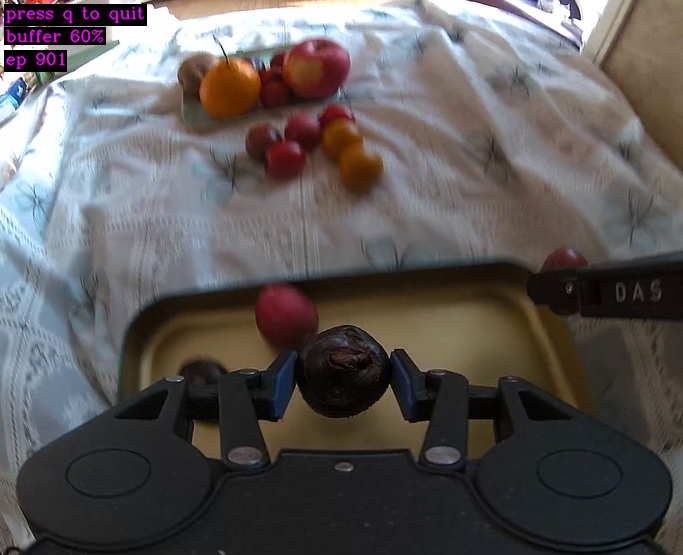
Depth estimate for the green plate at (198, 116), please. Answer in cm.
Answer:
32.7 centimeters.
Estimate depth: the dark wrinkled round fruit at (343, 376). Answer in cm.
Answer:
13.0 centimeters.
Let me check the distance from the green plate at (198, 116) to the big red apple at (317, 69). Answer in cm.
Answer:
14.4 centimeters.
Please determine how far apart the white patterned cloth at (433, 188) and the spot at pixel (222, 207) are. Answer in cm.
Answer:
18.8 centimeters.
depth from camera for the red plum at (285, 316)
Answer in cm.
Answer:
20.0 centimeters.
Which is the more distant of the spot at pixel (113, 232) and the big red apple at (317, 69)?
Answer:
The big red apple at (317, 69).
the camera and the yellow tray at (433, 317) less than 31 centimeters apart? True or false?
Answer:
True.
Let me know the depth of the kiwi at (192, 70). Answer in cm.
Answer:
31.3 centimeters.
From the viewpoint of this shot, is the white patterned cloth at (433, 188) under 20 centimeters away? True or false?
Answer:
False.
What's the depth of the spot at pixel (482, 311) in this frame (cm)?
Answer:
24.4 centimeters.
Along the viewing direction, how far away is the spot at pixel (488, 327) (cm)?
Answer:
23.8 centimeters.
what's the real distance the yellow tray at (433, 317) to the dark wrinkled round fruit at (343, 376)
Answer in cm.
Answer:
12.9 centimeters.
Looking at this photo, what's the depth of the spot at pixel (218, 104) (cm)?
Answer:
30.6 centimeters.
